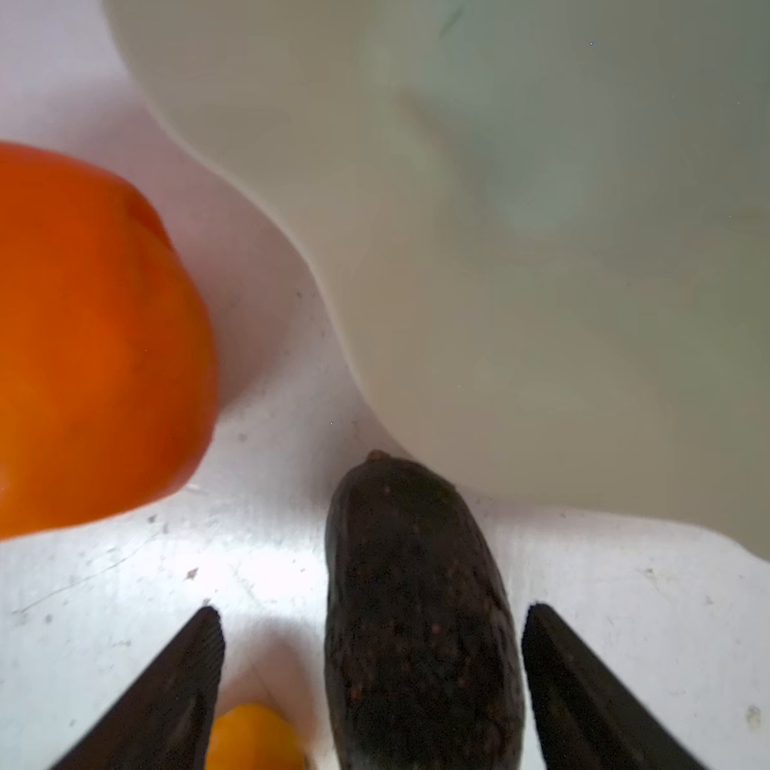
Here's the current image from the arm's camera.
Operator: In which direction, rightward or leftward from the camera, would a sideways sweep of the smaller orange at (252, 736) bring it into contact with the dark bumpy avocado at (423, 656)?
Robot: rightward
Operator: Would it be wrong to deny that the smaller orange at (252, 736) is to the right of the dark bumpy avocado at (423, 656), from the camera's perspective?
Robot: no
